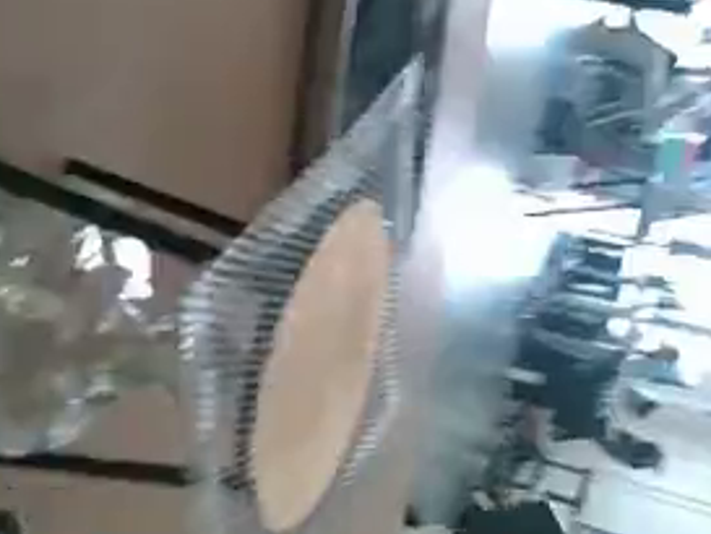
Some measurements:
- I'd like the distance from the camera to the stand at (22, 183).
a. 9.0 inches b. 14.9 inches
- a
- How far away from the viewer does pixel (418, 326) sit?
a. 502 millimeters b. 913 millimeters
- b
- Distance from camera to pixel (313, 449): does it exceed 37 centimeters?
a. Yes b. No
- b
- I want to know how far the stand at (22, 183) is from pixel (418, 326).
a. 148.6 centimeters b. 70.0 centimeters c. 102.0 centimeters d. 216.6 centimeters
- b
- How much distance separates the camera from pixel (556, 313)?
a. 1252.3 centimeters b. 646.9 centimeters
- b
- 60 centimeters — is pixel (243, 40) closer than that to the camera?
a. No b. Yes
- b
